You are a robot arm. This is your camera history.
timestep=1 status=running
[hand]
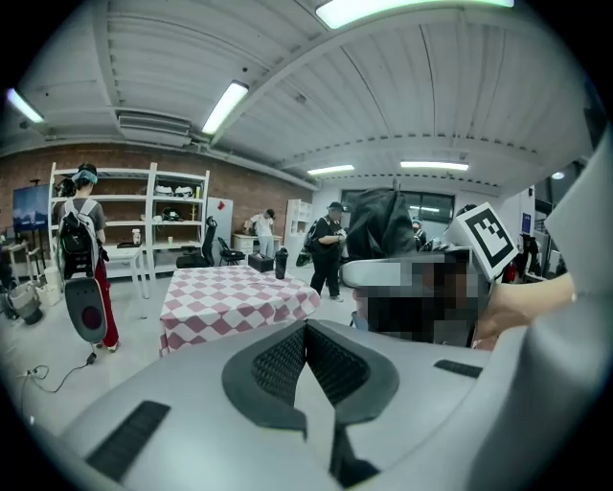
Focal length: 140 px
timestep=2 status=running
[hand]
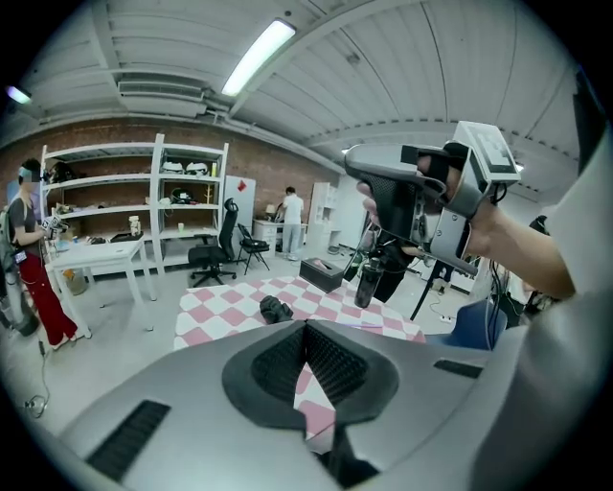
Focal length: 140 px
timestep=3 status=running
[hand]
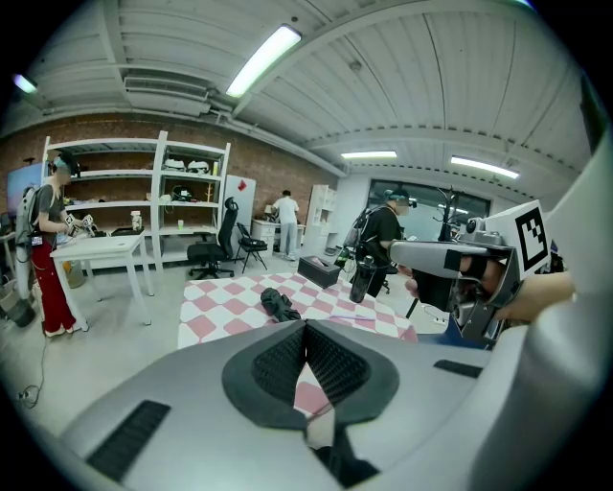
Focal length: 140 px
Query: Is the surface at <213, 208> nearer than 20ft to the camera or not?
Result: yes
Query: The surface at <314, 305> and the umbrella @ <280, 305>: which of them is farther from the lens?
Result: surface at <314, 305>
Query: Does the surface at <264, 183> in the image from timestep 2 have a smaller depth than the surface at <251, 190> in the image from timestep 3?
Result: no
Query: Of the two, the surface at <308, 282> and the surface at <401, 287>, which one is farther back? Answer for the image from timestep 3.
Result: surface at <401, 287>
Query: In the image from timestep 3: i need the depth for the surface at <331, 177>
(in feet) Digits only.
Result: 15
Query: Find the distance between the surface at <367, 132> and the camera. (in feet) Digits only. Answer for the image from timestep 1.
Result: 7
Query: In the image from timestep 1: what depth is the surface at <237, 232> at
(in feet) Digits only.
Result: 12
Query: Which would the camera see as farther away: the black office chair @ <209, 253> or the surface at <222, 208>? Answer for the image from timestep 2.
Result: surface at <222, 208>
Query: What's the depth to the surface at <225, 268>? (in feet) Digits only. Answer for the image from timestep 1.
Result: 3
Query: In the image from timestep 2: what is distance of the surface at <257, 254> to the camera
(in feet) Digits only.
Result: 10
